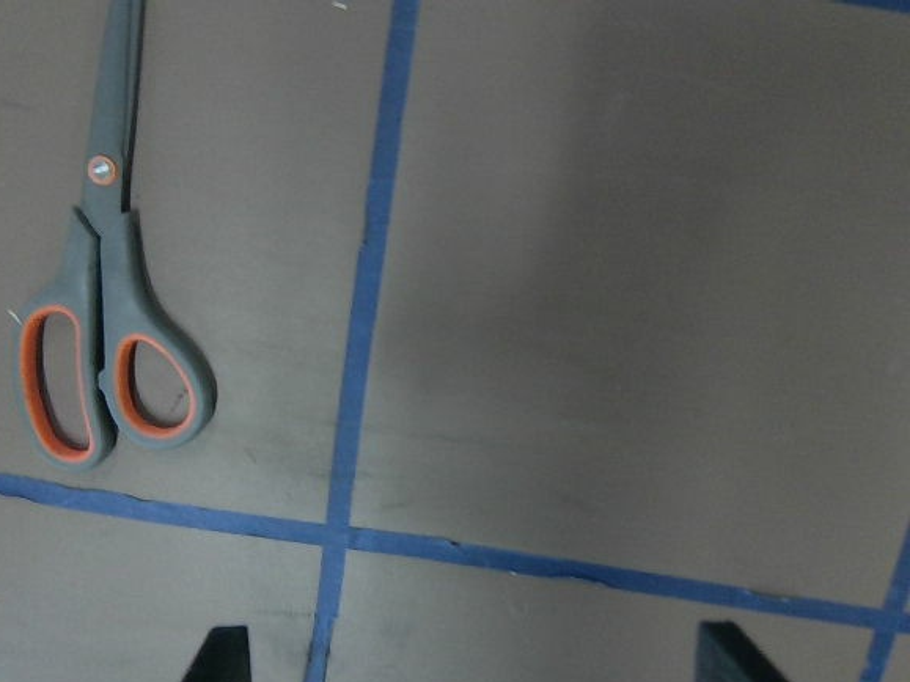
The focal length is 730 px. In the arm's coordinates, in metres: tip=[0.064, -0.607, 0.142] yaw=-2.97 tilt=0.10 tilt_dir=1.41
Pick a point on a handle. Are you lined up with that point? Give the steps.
Handle: pixel (69, 297)
Where the gripper would land: (452, 448)
Offset right in the image: about -0.153 m
Offset up in the image: about 0.064 m
Image right, in the arm's axes = (cos(yaw), sin(yaw)) = (cos(-2.97), sin(-2.97)) = (-0.985, -0.171)
Image up, in the arm's axes = (-sin(yaw), cos(yaw)) = (0.171, -0.985)
Move = offset right * image right + offset up * image up = -0.153 * (-0.985, -0.171) + 0.064 * (0.171, -0.985) = (0.162, -0.037) m
Goal = tip + move = (0.064, -0.607) + (0.162, -0.037) = (0.226, -0.644) m
Length of the move = sqrt(0.162^2 + (-0.037)^2) = 0.166 m
Lined up (within 0.02 m)? 0.166 >= 0.02, so no
